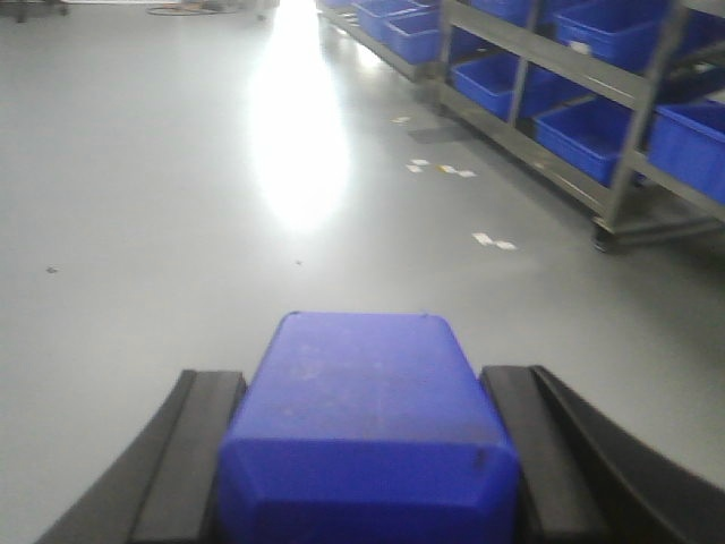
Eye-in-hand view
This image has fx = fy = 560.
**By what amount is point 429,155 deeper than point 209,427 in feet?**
8.2 feet

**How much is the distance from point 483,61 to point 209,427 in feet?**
9.7 feet

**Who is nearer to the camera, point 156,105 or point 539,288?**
point 539,288

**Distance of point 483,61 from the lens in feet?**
9.2 feet

